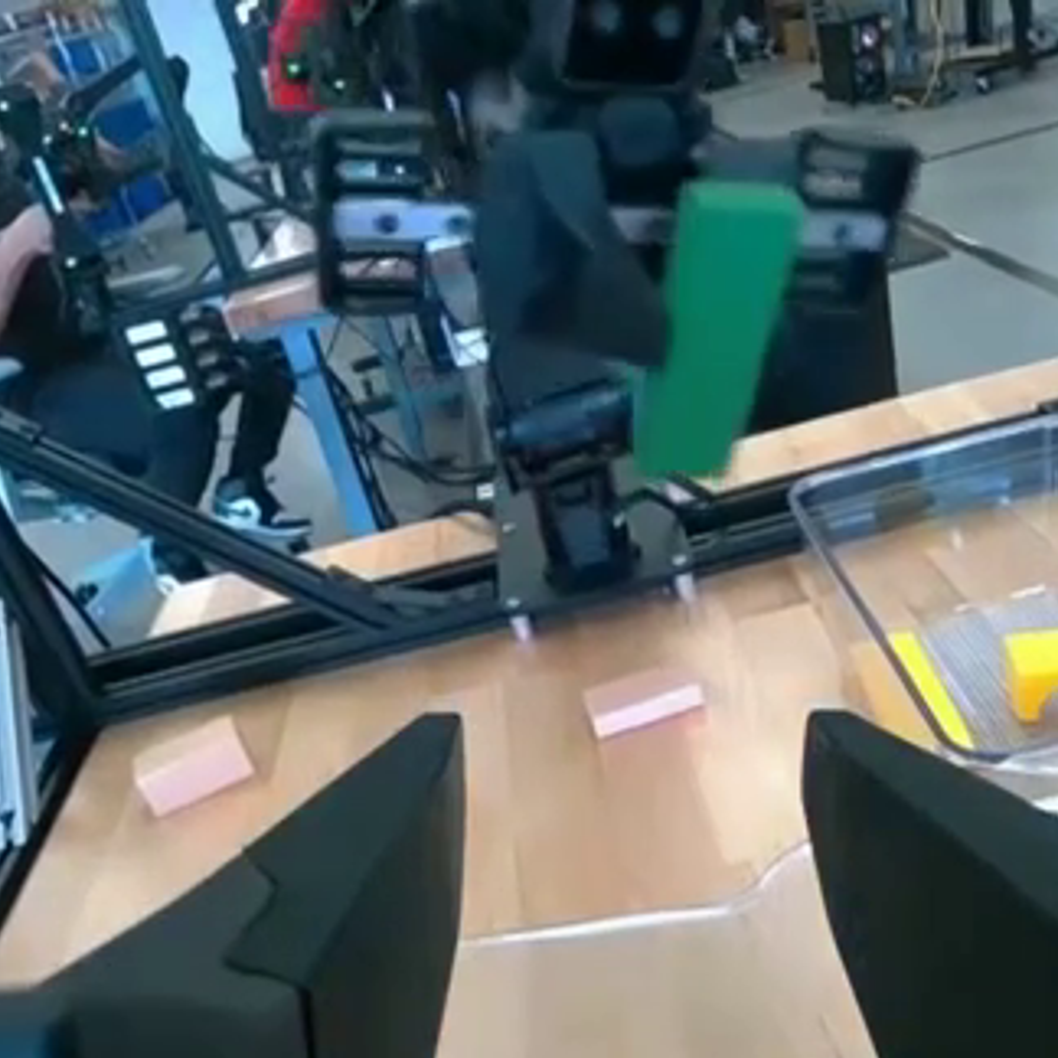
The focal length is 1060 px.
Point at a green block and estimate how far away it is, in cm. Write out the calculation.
Position in the image: (739, 217)
Opposite edges: (671, 322), (767, 342)
Size in pixels = sqrt((767 - 671)^2 + (342 - 322)^2) = 98 px
Actual size ≈ 2.1 cm
Depth = focal length * actual size / size in pixels = 1060 * 2.1 / 98 = 22.7 cm
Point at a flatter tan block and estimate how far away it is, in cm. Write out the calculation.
Position in the image: (197, 765)
Opposite edges: (138, 790), (243, 746)
Size in pixels = sqrt((243 - 138)^2 + (790 - 746)^2) = 114 px
Actual size ≈ 6.6 cm
Depth = focal length * actual size / size in pixels = 1060 * 6.6 / 114 = 61.4 cm
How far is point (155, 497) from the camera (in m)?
0.637
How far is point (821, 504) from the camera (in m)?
0.645
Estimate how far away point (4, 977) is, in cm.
52.0
